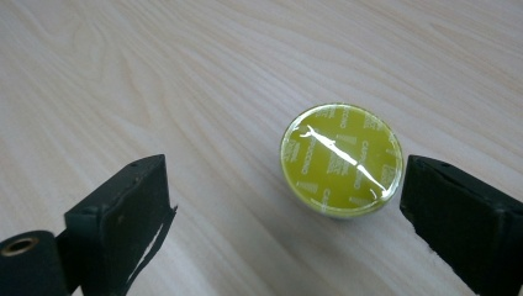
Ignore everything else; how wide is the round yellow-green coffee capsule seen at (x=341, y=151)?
50 millimeters
